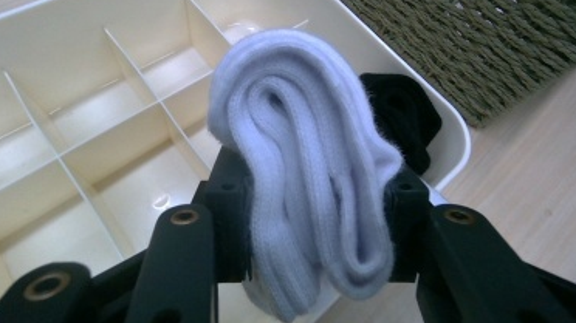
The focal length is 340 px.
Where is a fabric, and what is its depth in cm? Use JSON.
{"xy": [290, 116], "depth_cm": 8.3}
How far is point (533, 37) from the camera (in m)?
0.205
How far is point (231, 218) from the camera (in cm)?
7.6
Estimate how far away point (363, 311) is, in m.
0.201
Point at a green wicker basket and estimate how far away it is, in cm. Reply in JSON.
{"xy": [493, 28], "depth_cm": 22.2}
